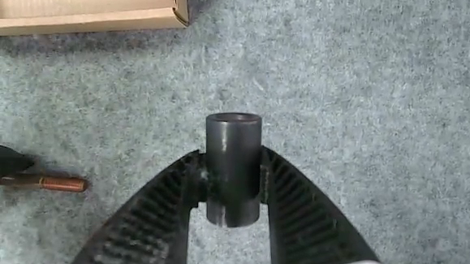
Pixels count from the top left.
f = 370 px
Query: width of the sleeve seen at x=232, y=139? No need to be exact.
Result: 2 centimetres
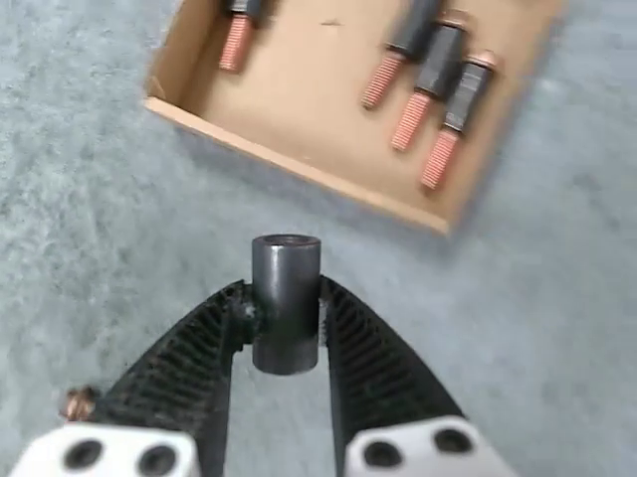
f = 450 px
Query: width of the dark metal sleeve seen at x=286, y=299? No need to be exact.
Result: 2 centimetres
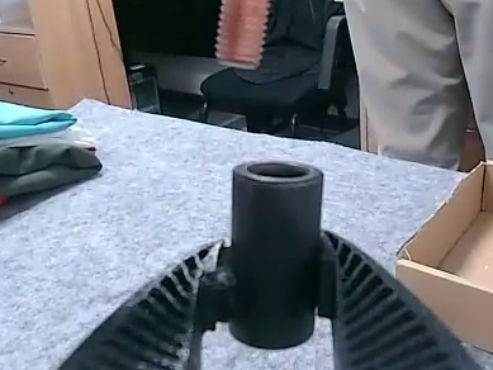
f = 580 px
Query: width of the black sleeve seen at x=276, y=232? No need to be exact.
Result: 2 centimetres
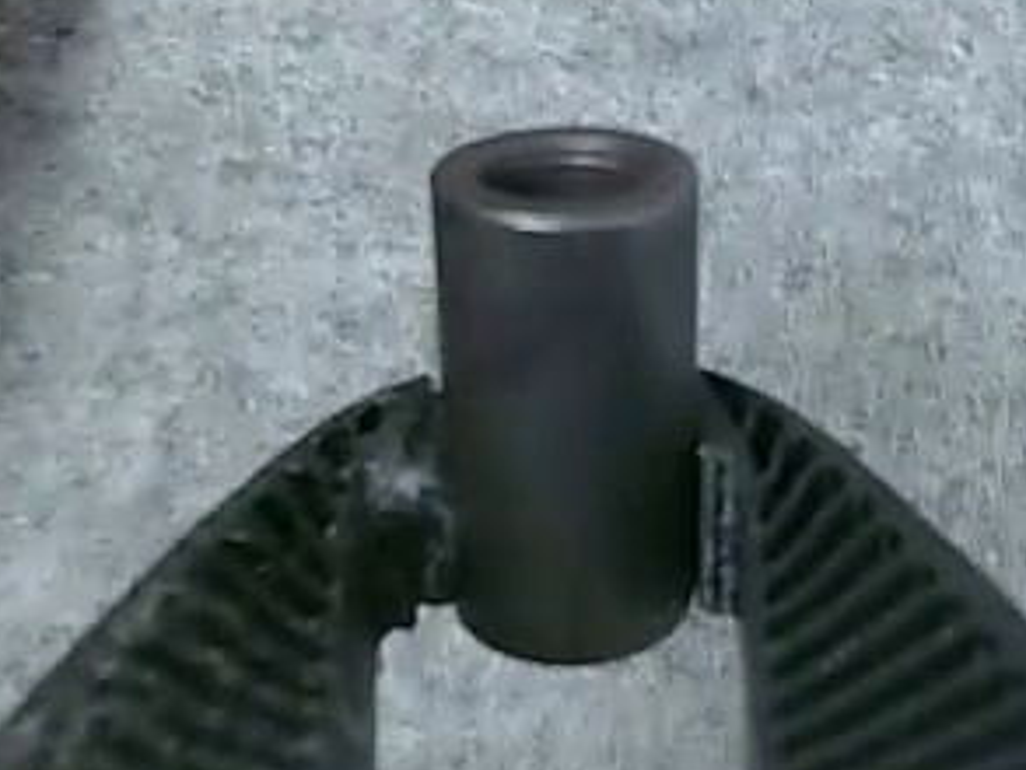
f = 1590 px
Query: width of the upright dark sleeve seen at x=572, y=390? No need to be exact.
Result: 2 centimetres
